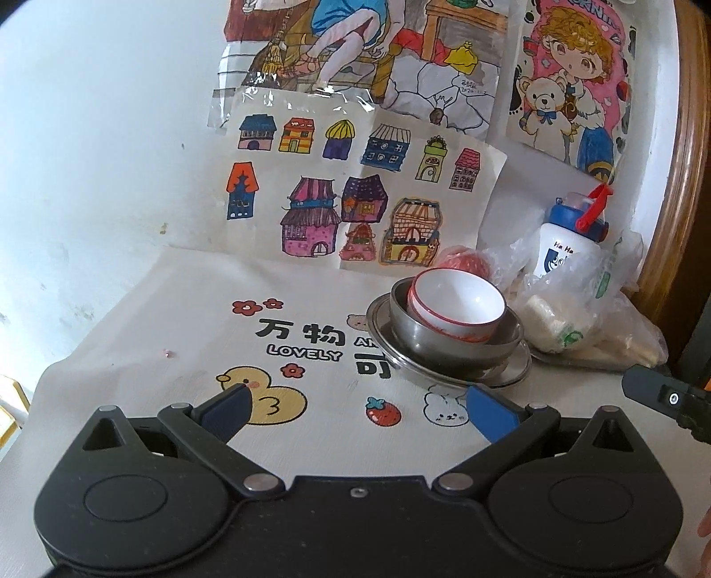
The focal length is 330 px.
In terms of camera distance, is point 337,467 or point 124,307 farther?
point 124,307

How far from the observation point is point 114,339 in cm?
24.6

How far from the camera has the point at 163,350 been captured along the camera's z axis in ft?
0.828

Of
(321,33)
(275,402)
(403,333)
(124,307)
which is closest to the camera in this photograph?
(275,402)

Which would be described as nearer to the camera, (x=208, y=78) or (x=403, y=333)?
(x=403, y=333)

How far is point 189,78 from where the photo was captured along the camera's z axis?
12.90 inches

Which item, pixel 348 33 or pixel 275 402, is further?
pixel 348 33

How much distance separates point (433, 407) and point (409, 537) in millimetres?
228

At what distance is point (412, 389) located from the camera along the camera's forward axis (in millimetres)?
278

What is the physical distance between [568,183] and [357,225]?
363mm

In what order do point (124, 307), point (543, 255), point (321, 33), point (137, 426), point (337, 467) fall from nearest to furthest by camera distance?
point (137, 426)
point (337, 467)
point (124, 307)
point (321, 33)
point (543, 255)

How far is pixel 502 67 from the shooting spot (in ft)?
1.161

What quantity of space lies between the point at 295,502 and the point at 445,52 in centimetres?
49.7

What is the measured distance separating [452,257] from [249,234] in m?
0.282

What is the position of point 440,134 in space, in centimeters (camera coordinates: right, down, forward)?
(11.2, -23.4, 40.3)

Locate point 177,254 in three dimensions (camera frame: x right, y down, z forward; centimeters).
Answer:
(-25.6, -7.1, 41.6)

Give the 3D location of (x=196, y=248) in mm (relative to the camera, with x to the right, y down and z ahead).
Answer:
(-240, -84, 444)

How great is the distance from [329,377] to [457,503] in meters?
0.227

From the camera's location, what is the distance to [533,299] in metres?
0.345

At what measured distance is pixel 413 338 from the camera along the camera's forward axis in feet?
0.858

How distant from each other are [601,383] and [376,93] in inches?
18.36

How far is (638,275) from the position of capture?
0.467 m

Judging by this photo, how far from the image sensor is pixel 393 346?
0.272m
